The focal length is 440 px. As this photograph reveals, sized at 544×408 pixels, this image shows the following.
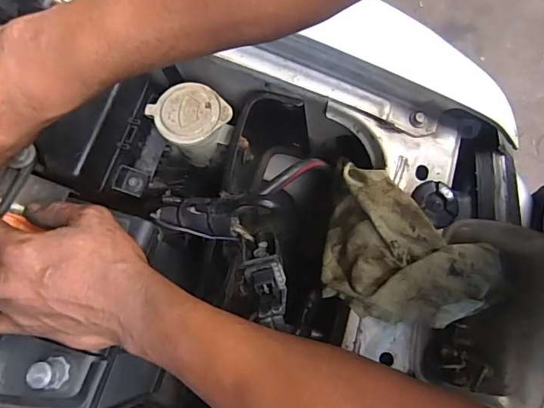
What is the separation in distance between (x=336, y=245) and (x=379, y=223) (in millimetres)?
49

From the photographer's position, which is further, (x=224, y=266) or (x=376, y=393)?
(x=224, y=266)

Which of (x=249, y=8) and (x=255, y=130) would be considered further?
(x=255, y=130)

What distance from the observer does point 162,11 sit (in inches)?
10.22

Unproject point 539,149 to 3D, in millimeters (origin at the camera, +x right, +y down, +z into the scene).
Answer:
(862, -177, 1346)

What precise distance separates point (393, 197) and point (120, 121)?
0.262 m

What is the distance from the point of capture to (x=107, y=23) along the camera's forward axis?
267 millimetres

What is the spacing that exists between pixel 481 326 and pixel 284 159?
0.959ft

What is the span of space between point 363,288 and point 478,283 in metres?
0.097

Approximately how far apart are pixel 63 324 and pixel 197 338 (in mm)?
106

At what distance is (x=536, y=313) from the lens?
365 millimetres

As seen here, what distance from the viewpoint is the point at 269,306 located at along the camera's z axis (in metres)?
0.364

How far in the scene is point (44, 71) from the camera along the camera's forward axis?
0.917 feet

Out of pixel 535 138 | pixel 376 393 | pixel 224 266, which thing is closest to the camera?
pixel 376 393

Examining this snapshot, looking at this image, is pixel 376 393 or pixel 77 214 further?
pixel 77 214

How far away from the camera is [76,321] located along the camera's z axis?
0.330 meters

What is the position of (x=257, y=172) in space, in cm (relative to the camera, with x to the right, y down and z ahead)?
(-1.6, -3.8, 53.8)

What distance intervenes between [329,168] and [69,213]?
231mm

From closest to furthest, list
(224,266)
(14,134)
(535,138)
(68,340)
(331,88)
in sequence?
(14,134) < (68,340) < (331,88) < (224,266) < (535,138)

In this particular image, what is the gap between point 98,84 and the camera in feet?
0.942

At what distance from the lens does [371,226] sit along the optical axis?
37.2 centimetres

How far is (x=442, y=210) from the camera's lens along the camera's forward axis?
36.3 cm

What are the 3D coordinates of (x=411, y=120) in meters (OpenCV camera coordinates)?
(0.132, -0.079, 0.406)
